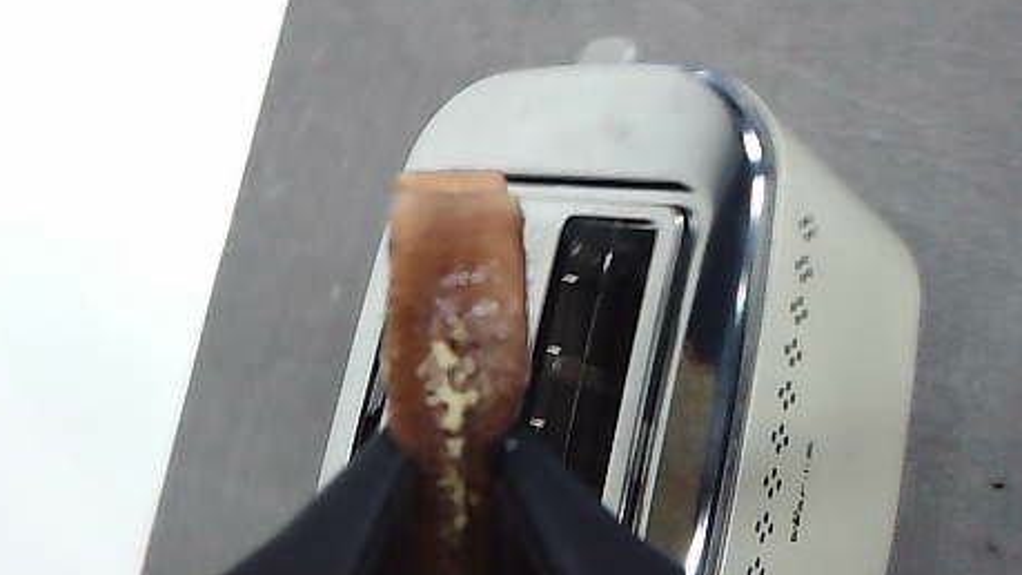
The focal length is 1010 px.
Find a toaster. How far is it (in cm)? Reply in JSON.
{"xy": [726, 306], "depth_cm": 29.8}
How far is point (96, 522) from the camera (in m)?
0.702
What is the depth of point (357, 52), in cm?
72.9
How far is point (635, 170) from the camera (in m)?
0.330
